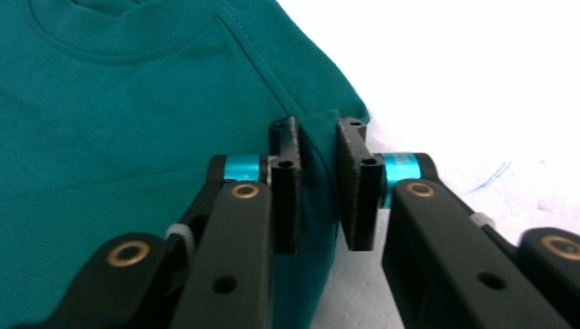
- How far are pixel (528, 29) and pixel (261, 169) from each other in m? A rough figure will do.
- 0.12 m
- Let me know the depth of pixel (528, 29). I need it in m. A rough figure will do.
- 0.12 m
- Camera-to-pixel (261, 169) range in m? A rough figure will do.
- 0.08 m
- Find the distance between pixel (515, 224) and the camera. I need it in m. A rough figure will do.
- 0.10 m
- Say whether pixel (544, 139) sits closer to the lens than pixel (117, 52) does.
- yes
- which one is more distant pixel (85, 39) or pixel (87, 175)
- pixel (85, 39)
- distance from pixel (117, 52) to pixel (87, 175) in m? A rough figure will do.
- 0.06 m
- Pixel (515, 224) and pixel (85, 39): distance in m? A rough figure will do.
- 0.18 m
